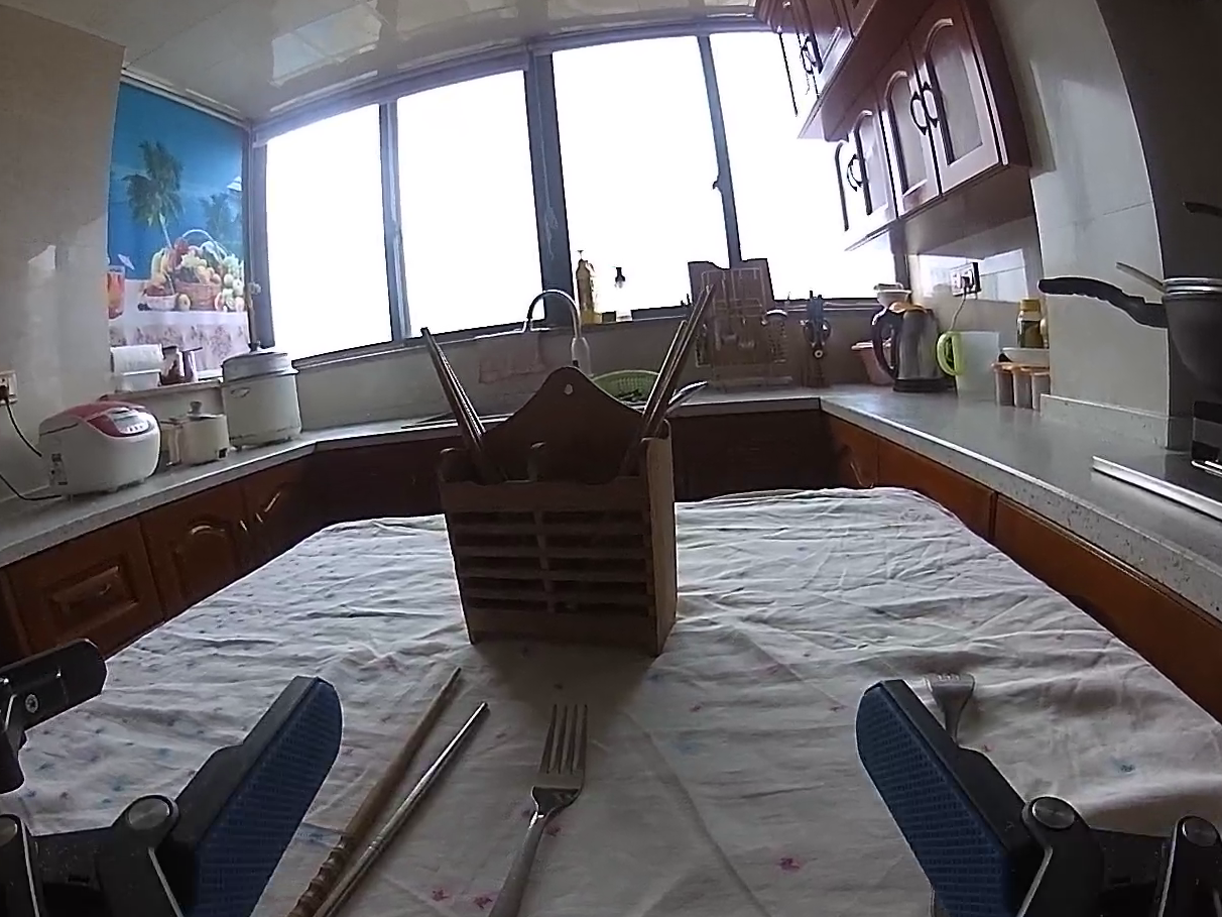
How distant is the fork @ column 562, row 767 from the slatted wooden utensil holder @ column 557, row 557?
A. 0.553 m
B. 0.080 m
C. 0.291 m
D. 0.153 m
D
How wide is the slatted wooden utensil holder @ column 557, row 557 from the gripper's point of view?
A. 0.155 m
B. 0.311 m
A
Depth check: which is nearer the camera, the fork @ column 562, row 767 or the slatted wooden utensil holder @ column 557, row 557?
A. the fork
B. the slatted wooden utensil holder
A
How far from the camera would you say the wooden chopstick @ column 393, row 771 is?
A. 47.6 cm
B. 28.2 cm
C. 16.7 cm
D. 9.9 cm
B
